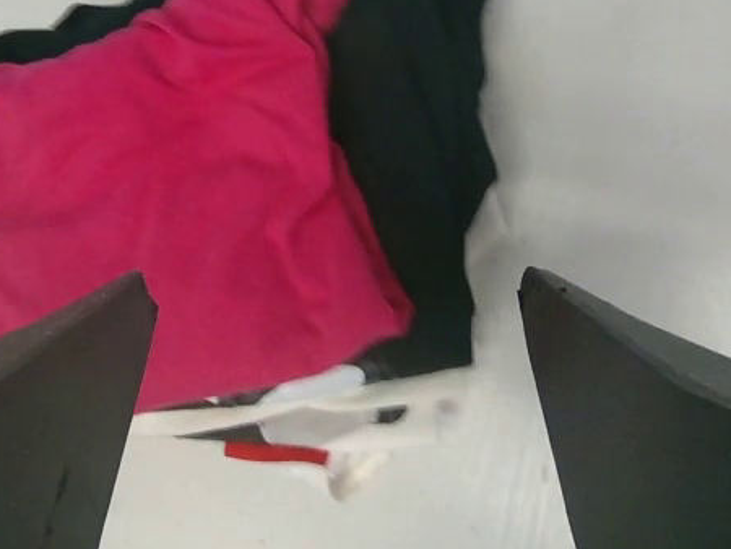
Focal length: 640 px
Q1. Can you confirm the pink tee at (x=163, y=202) lies to the right of the end effector?
A1. no

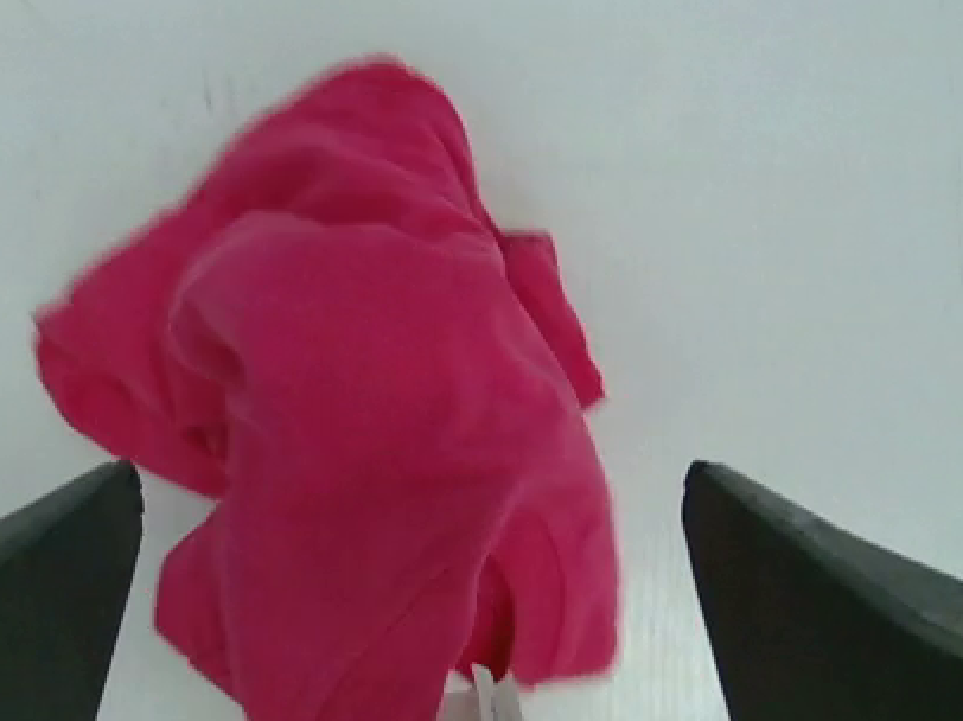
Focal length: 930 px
Q2. Can you confirm the crimson-pink t-shirt at (x=368, y=480) lies to the right of the end effector?
A2. no

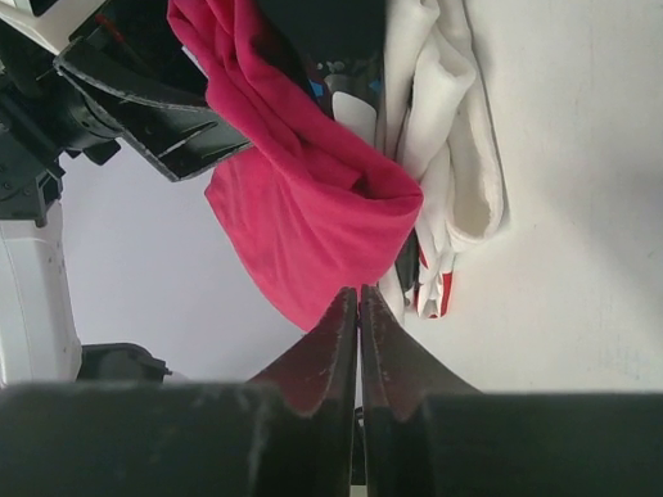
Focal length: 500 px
Q3. Can you confirm the pink shirt at (x=298, y=224) lies to the right of the end effector?
A3. no

